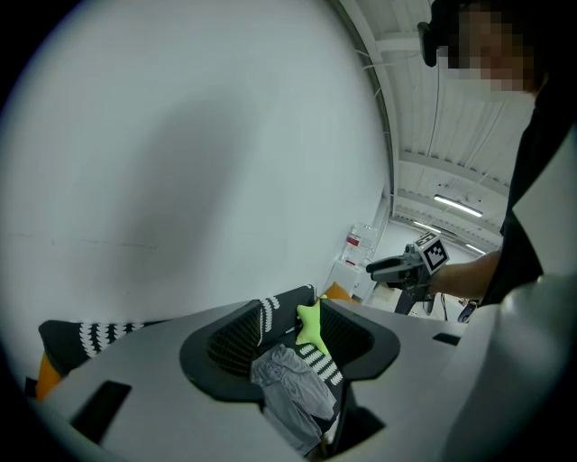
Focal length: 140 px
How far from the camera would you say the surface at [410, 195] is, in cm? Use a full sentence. The camera sees the surface at [410, 195] at a depth of 332.2 cm.
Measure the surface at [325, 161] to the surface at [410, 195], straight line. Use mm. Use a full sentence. The real-world distance between the surface at [325, 161] and the surface at [410, 195] is approximately 4446 mm.
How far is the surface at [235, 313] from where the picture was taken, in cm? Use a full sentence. The surface at [235, 313] appears at a camera distance of 8.6 cm.
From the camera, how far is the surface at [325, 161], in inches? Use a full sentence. Measured from the camera, the surface at [325, 161] is 29.8 in away.
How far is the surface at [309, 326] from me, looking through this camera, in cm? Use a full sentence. The surface at [309, 326] has a depth from the camera of 78.4 cm.
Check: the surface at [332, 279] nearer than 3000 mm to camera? yes
